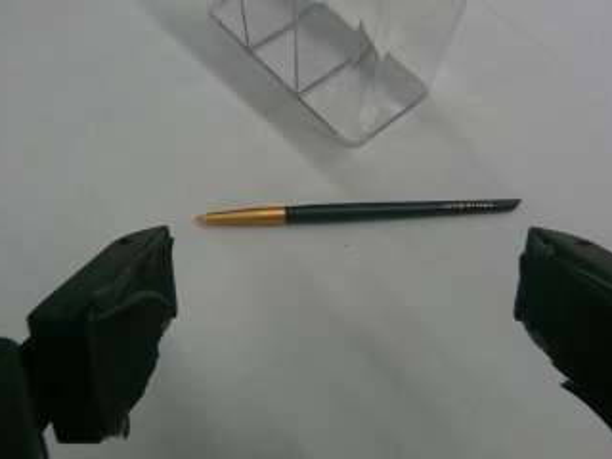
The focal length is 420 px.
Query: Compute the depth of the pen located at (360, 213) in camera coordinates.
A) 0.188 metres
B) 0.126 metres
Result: A
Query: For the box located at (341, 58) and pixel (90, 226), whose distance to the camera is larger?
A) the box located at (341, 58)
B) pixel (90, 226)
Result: A
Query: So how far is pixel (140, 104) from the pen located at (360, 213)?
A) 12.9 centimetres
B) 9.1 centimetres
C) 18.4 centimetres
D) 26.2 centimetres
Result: A
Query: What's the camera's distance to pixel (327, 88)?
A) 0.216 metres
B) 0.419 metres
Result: A
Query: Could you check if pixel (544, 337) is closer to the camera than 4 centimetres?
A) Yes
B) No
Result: B
